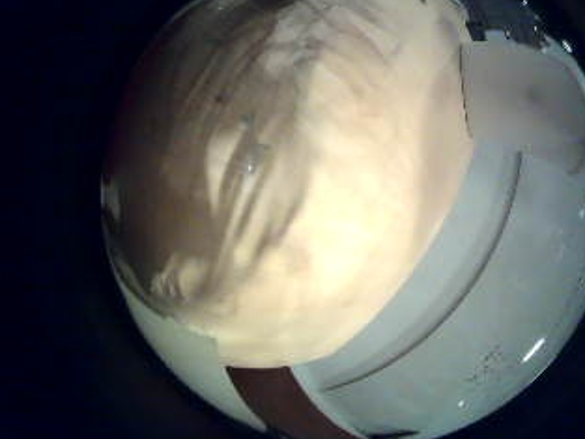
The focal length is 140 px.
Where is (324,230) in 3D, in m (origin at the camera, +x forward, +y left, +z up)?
(0.078, -0.017, -0.006)

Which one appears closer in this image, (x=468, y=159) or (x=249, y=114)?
(x=249, y=114)

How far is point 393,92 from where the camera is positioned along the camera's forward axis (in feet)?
0.138

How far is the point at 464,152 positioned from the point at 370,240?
208 mm

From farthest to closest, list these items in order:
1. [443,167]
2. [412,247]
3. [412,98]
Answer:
[412,247]
[443,167]
[412,98]

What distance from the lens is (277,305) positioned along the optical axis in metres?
0.102

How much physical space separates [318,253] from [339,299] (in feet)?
0.244

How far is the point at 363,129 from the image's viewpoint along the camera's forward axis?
5.3cm

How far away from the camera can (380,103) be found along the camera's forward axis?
4.6 cm

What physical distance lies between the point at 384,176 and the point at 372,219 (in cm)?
3.1

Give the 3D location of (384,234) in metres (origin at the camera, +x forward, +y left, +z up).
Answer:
(0.096, -0.071, -0.015)

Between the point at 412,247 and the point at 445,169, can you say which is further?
the point at 412,247

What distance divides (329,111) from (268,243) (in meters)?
0.068

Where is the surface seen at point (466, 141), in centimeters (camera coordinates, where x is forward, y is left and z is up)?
(6.9, -23.2, 10.5)

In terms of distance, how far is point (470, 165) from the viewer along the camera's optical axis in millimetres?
233

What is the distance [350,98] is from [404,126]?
44 mm

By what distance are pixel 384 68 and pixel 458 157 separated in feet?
0.571

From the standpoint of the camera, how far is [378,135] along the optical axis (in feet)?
0.181

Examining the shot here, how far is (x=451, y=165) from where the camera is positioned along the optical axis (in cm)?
8.2

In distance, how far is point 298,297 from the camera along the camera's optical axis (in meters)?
0.103

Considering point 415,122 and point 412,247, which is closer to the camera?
point 415,122

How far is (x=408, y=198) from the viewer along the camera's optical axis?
0.085 metres

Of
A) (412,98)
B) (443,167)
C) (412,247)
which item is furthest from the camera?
(412,247)
